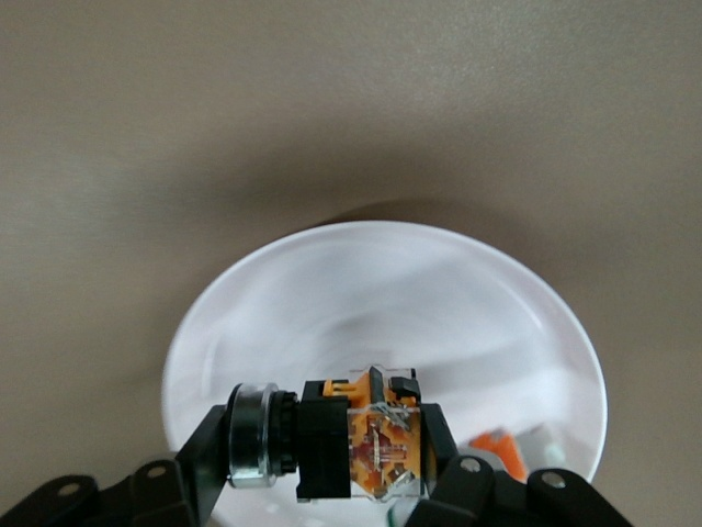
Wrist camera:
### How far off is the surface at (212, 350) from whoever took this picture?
18.8 cm.

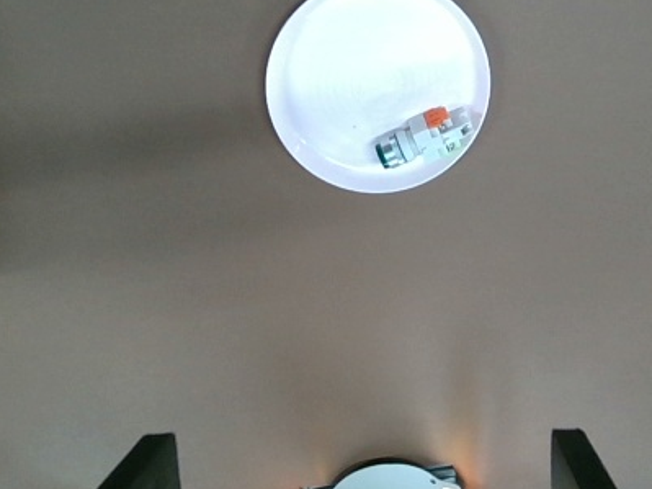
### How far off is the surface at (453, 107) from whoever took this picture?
53.1 cm.

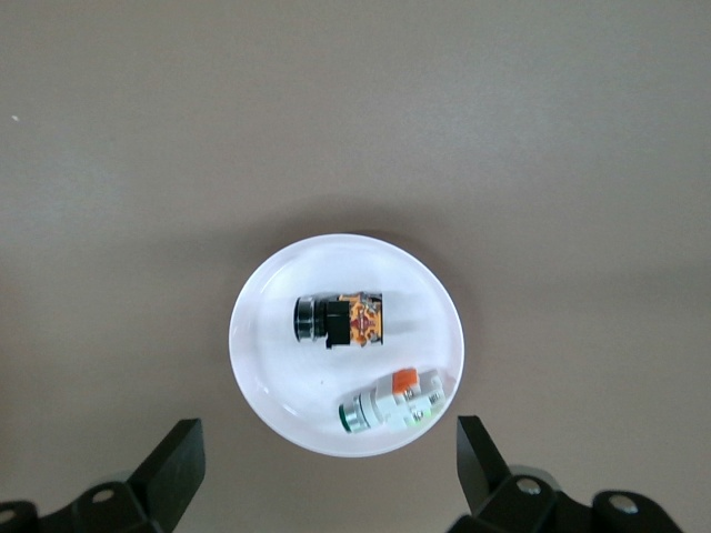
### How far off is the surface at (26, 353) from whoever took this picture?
38.4 cm.

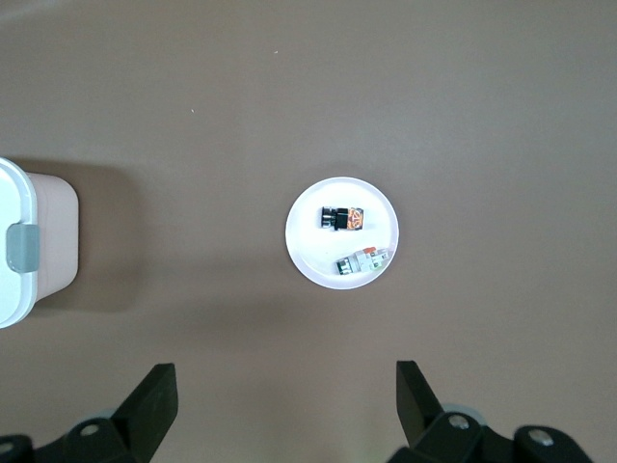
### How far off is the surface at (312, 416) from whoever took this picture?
66.3 cm.

